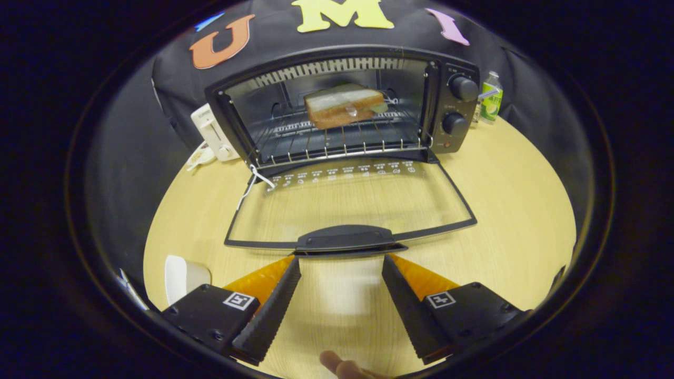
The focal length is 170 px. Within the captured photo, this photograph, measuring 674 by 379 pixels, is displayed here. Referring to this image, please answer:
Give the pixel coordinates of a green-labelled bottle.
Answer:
(492,100)

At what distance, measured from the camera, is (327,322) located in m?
0.12

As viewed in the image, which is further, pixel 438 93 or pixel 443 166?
pixel 443 166

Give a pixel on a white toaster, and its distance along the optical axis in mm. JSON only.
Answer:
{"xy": [213, 131], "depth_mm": 233}

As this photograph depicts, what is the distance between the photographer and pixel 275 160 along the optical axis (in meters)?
0.22

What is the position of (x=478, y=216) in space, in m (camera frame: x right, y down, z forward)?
(0.177, 0.030, 0.171)

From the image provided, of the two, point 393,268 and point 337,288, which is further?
point 337,288

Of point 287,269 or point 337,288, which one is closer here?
point 287,269

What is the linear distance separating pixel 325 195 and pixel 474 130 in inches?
16.02

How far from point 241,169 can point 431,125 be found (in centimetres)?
32.1

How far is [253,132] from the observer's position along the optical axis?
0.20 meters

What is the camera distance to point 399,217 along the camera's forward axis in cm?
18.2

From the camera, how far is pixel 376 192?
206mm

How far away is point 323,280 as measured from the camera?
145 millimetres

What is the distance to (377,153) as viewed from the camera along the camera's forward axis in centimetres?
21.7

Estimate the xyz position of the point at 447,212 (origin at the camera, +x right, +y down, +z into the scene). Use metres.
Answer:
(0.128, 0.022, 0.180)

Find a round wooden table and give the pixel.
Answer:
(505, 210)

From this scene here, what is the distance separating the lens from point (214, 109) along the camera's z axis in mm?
131

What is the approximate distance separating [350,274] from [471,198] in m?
0.19

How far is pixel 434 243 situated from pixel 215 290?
19.5 centimetres
